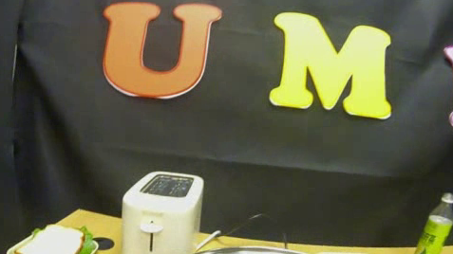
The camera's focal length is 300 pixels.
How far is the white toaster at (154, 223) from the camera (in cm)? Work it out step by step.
Real size ≈ 12.6 cm
Edges: (121, 220), (199, 227)
Apparent size = √((199 - 121)² + (227 - 220)²) = 78 px
Depth = focal length · real size / apparent size = 300 · 12.6 / 78 = 48.5 cm
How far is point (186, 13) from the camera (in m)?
0.706
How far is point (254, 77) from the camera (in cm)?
72.0
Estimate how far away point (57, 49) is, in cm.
72.5
